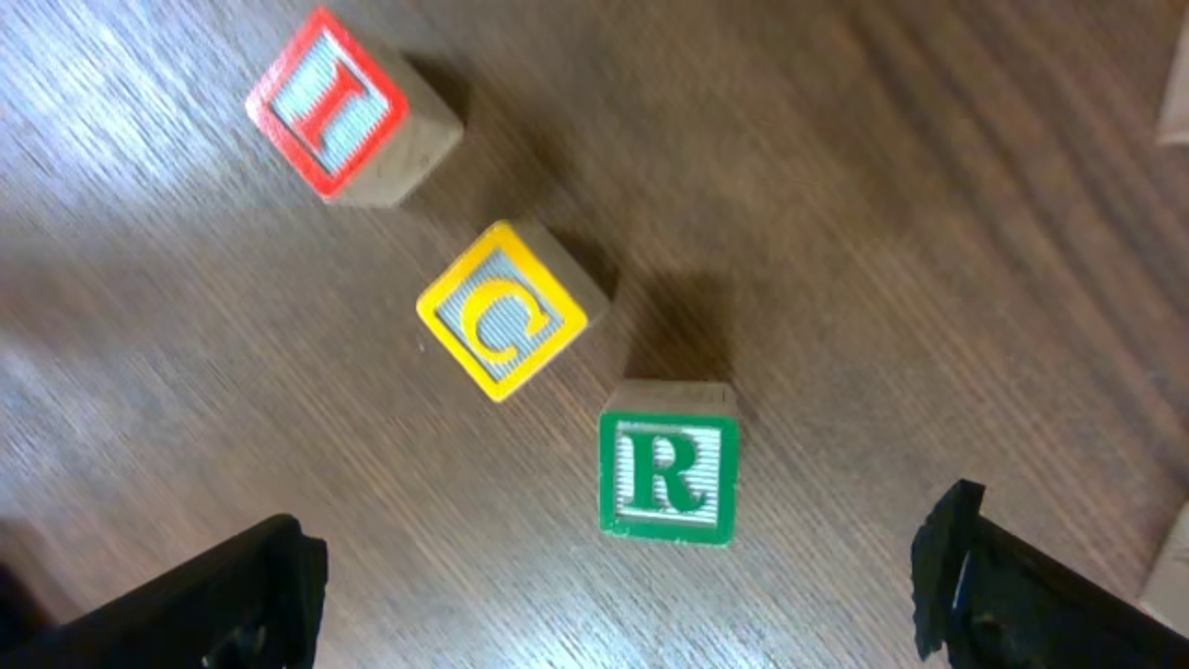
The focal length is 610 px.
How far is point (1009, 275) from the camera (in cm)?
13.9
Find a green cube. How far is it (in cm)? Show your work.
Pixel: (666, 424)
Opposite edges: (601, 460), (736, 465)
Apparent size = √((736 - 601)² + (465 - 460)²) = 135 px
Actual size ≈ 2.9 cm
Distance from the camera = focal length × actual size / apparent size = 610 × 2.9 / 135 = 13.1 cm
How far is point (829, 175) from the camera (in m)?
0.143
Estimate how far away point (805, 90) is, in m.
0.141
